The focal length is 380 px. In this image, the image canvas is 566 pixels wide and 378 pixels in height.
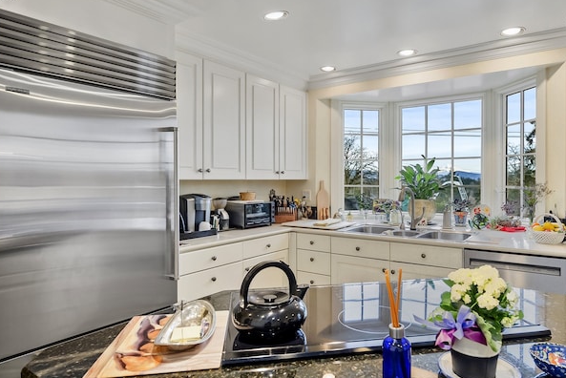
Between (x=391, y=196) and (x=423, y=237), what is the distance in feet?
3.15

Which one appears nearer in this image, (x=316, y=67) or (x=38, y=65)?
(x=38, y=65)

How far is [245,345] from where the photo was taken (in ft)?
3.33

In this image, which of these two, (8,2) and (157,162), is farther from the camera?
(157,162)

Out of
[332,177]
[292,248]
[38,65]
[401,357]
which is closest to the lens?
[401,357]

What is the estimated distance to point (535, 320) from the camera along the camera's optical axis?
121 cm

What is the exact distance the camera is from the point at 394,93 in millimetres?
3661

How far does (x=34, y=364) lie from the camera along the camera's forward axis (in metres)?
0.94

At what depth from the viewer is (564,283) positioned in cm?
227

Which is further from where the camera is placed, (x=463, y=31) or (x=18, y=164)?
(x=463, y=31)

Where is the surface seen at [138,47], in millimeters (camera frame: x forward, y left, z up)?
(2138, 805, 792)

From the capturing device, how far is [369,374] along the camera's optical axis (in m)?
0.89

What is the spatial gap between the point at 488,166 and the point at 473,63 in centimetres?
97

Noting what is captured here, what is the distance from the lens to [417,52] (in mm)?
3159

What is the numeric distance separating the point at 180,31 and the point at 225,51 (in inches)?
17.9

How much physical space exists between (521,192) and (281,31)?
2.34 meters

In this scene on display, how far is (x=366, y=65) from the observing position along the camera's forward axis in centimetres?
352

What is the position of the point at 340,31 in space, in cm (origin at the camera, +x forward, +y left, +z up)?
(270, -40, 110)

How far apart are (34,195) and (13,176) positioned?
0.11 m

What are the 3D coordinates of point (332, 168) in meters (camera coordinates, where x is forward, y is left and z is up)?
(4.03, -0.52, 0.22)

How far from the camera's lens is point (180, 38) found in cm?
269

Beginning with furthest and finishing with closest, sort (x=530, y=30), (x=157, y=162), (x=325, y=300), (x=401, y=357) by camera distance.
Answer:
(x=530, y=30) > (x=157, y=162) > (x=325, y=300) > (x=401, y=357)

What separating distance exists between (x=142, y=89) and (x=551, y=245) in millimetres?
2690
